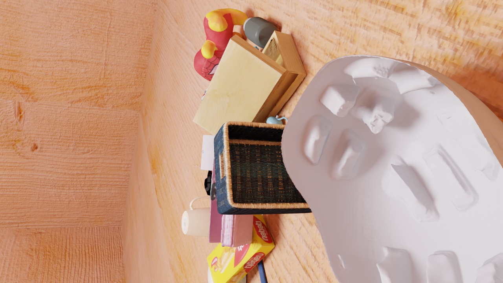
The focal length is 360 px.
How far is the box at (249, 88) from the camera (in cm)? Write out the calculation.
Endpoints: (193, 121), (291, 36)
Actual size ≈ 28.5 cm
Apparent size = sqrt((291 - 193)^2 + (121 - 36)^2) = 130 px
Depth = focal length * actual size / apparent size = 360 * 28.5 / 130 = 78.9 cm
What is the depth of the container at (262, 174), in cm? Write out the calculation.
Endpoints: (217, 209), (310, 209)
Actual size ≈ 15.9 cm
Apparent size = 310 - 217 = 93 px
Depth = focal length * actual size / apparent size = 360 * 15.9 / 93 = 61.5 cm
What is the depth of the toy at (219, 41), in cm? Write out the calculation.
Endpoints: (230, 8), (207, 80)
Actual size ≈ 20.9 cm
Apparent size = sqrt((230 - 207)^2 + (80 - 8)^2) = 76 px
Depth = focal length * actual size / apparent size = 360 * 20.9 / 76 = 99.0 cm
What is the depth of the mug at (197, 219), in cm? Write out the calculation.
Endpoints: (197, 197), (197, 236)
Actual size ≈ 11.0 cm
Apparent size = 236 - 197 = 39 px
Depth = focal length * actual size / apparent size = 360 * 11.0 / 39 = 101.5 cm
